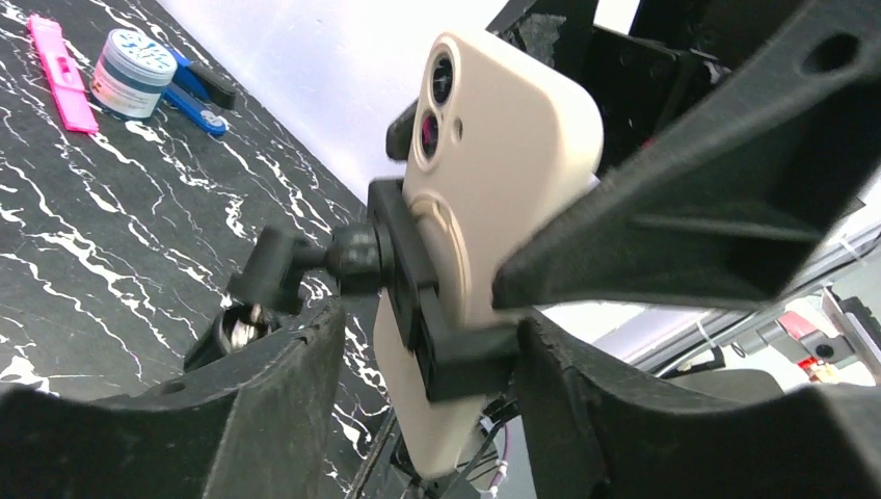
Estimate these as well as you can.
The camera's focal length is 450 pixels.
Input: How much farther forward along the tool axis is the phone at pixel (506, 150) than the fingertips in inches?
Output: 0.2
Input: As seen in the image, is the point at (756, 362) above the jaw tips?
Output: no
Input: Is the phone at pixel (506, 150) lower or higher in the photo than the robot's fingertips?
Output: higher
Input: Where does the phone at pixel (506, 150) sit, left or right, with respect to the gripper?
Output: right
